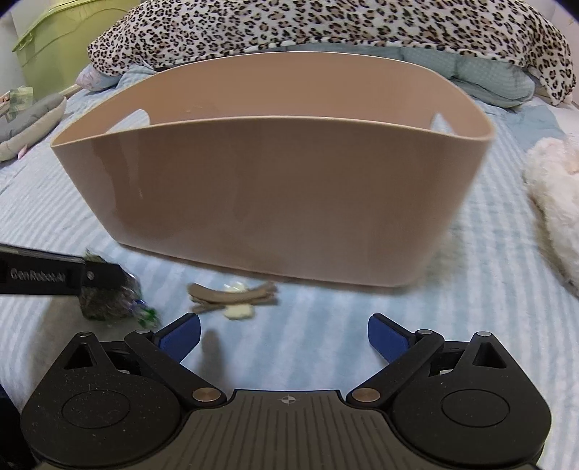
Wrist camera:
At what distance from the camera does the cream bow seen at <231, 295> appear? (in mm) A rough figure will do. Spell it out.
One hundred seventy-three millimetres.
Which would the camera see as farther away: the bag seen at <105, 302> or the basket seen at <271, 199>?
The bag.
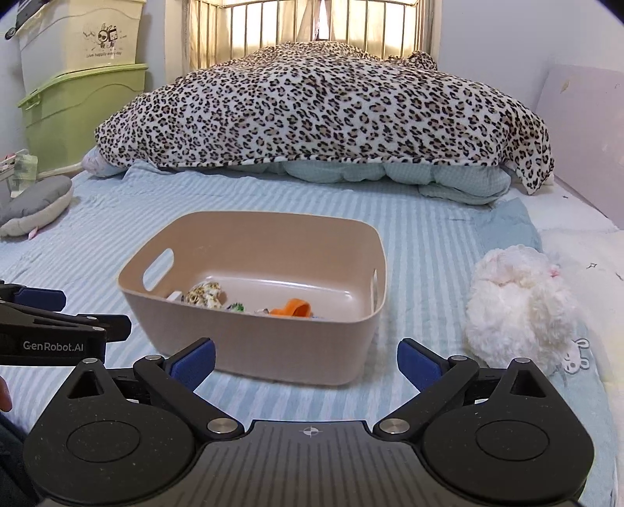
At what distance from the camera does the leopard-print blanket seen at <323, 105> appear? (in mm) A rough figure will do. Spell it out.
Six hundred seventy-two millimetres.
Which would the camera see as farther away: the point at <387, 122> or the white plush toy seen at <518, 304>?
The point at <387, 122>.
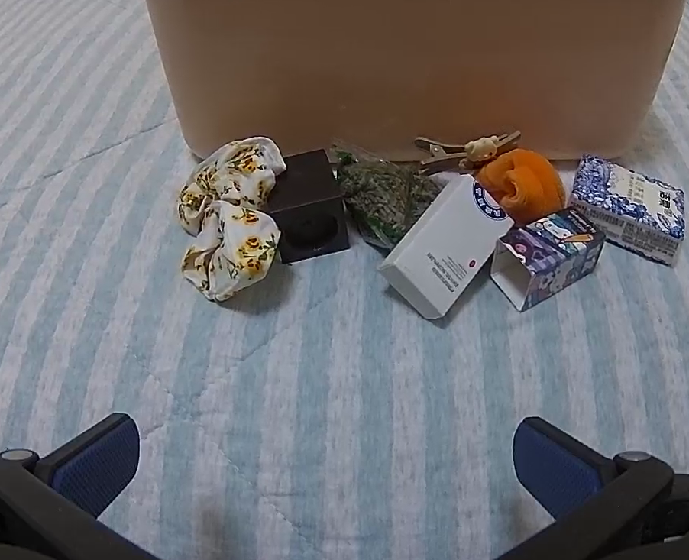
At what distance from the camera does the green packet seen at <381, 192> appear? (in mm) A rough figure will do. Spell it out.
Two hundred fifty millimetres.
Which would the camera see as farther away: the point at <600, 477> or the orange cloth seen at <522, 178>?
The orange cloth seen at <522, 178>.
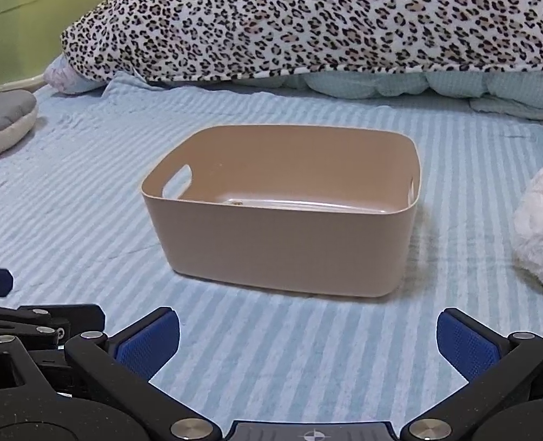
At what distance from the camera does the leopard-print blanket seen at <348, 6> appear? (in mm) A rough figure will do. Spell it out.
Seven hundred eighty-nine millimetres.
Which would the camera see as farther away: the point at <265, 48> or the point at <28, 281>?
The point at <265, 48>.
